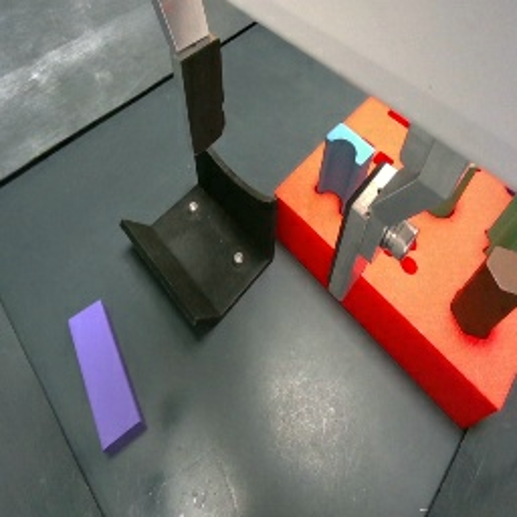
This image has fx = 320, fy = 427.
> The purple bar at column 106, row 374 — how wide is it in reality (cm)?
About 3.4 cm
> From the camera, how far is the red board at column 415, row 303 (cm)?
About 26.7 cm
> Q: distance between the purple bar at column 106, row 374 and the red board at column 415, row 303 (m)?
About 0.268 m
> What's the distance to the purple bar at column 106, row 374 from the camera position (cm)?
About 26.8 cm
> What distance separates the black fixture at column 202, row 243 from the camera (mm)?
About 345 mm
